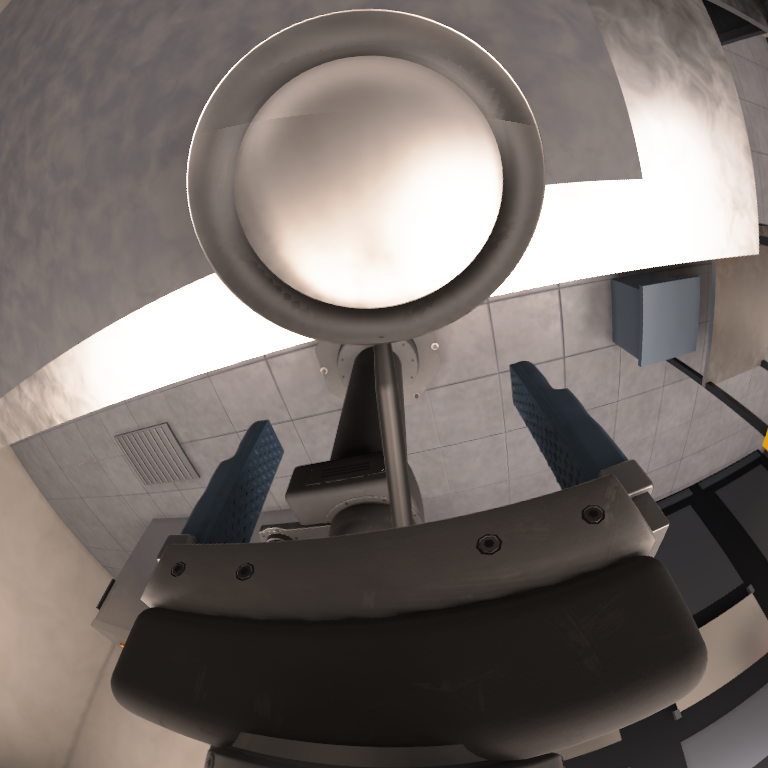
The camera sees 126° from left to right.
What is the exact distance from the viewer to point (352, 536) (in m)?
0.07

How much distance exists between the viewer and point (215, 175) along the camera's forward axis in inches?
9.54

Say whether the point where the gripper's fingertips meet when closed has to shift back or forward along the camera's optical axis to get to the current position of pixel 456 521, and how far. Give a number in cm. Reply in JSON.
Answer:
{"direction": "back", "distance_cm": 9.1}

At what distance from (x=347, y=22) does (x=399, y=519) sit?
44.6 centimetres

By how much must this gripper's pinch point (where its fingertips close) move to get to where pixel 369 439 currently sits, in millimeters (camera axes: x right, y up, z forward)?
(-31, -98, 533)

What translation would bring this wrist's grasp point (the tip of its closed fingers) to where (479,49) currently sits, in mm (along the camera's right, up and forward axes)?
(69, 261, 12)

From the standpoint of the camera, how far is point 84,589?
203.8cm

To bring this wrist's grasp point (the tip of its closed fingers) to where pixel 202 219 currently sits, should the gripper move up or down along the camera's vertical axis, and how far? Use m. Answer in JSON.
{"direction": "up", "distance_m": 0.148}

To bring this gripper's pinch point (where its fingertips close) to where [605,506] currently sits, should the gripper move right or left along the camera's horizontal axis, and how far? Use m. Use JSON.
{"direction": "right", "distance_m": 0.040}

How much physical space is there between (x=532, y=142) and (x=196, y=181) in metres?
0.27

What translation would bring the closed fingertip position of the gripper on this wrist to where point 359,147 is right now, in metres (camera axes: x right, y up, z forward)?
(-0.024, 0.222, 0.105)

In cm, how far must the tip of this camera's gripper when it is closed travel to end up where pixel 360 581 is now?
10.1

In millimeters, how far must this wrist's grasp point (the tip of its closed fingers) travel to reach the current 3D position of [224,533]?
86

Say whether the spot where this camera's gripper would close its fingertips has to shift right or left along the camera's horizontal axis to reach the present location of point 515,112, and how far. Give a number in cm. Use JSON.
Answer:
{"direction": "right", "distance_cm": 10.1}

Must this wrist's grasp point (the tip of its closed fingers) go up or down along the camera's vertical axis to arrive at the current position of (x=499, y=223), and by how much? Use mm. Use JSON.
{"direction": "up", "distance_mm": 157}

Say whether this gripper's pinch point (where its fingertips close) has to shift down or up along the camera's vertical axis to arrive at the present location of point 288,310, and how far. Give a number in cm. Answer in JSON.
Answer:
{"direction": "up", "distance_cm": 7.5}

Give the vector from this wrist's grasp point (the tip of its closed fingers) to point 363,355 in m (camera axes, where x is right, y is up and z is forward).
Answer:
(-0.069, 0.105, 0.970)

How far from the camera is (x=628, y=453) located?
1.55m

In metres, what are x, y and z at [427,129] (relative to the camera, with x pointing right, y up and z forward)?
(0.039, 0.226, 0.250)

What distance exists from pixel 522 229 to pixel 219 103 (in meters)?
0.27
